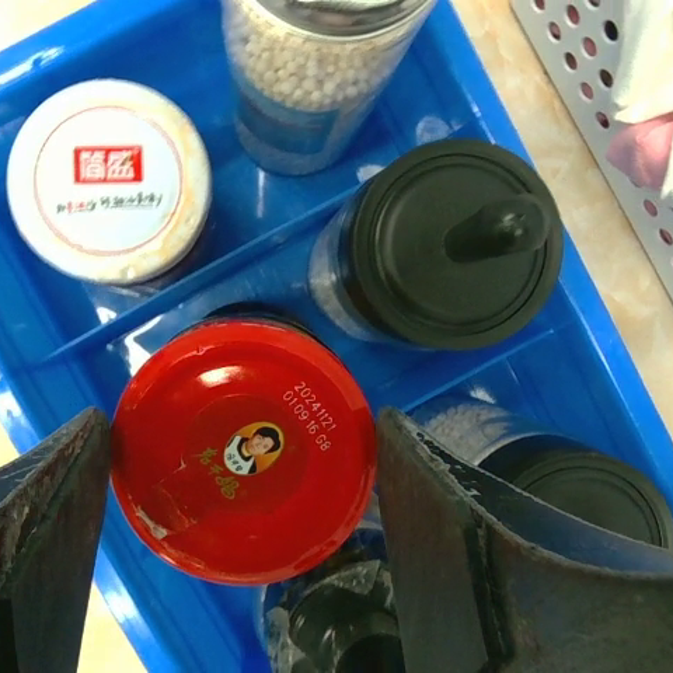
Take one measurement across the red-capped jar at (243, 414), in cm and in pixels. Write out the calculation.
True size ≈ 6.5 cm
Edges: (243, 316), (243, 583)
Size in pixels = 583 - 316 = 267 px
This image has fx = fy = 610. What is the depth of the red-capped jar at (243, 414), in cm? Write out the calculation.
Distance from the camera = focal length * true size / size in pixels = 610 * 6.5 / 267 = 14.9 cm
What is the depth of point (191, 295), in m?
0.27
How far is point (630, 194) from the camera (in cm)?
27.8
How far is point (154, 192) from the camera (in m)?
0.18
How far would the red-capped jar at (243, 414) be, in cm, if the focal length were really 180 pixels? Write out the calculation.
Distance from the camera = focal length * true size / size in pixels = 180 * 6.5 / 267 = 4.4 cm
